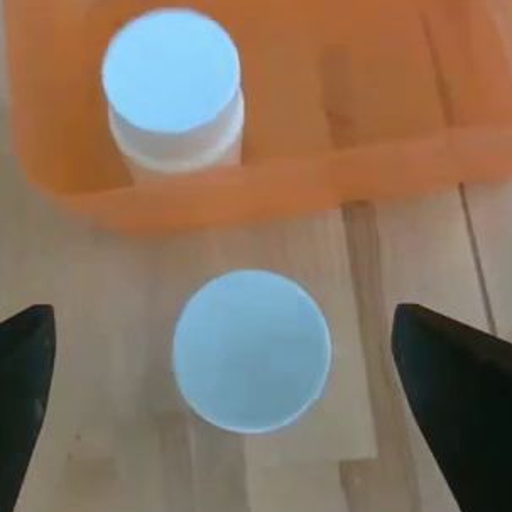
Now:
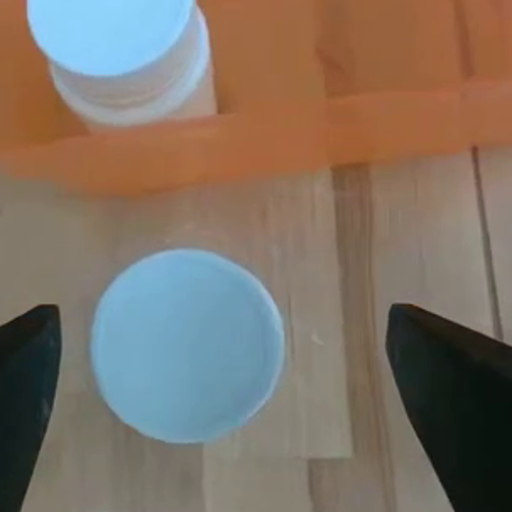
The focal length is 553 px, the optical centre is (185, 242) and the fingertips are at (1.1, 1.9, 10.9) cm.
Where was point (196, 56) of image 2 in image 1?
[238, 117]
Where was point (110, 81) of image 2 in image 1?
[174, 136]
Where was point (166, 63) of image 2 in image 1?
[216, 122]
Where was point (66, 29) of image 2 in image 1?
[136, 95]
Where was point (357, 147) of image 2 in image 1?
[365, 186]
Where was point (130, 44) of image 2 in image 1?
[189, 106]
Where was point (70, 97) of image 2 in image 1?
[131, 151]
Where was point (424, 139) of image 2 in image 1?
[421, 177]
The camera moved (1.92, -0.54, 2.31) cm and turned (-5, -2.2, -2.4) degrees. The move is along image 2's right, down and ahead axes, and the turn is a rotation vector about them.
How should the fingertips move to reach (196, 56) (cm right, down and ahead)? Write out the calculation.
Same point in image 1: (238, 117)
Lens distortion: small
With the camera's turn undone = (238, 117) rotated by (5, 2.2, 2.4) degrees = (267, 67)
Parallax in x = 267 - 196 = 71 px
Pixels from centre = 267 - 185 = 82 px
Depth = (focal length * move right - pixels from centre * move ahead) / parallax = (553 * 1.92 - 82 * 2.31) / 71 = (1061.76 - 189.42) / 71 = 872.34 / 71 = 12.3 cm
Right of the camera = (x - centre x) * depth / focal length = (196 - 185) * 12.3 / 553 = 0.2 cm
Down from the camera = (y - centre y) * depth / focal length = (56 - 242) * 12.3 / 553 = -4.1 cm
Offset = (right, down, depth) - fingertips = (0.2, -4.1, 12.3) - (1.1, 1.9, 10.9) = (-0.9, -6.0, 1.4) cm
Would closing now pinch that exact spot? no
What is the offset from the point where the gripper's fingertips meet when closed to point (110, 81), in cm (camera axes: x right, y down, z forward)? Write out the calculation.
Same point in image 1: (174, 136)
Lens distortion: small
With the camera's turn undone = (174, 136) rotated by (5, 2.2, 2.4) degrees = (201, 85)
Parallax in x = 201 - 110 = 91 px
Pixels from centre = 201 - 185 = 16 px
Depth = (focal length * move right - pixels from centre * move ahead) / parallax = (553 * 1.92 - 16 * 2.31) / 91 = (1061.76 - 36.96) / 91 = 1024.8 / 91 = 11.3 cm
Right of the camera = (x - centre x) * depth / focal length = (110 - 185) * 11.3 / 553 = -1.5 cm
Down from the camera = (y - centre y) * depth / focal length = (81 - 242) * 11.3 / 553 = -3.3 cm
Offset = (right, down, depth) - fingertips = (-1.5, -3.3, 11.3) - (1.1, 1.9, 10.9) = (-2.6, -5.2, 0.4) cm
Would closing now pinch that exact spot? no
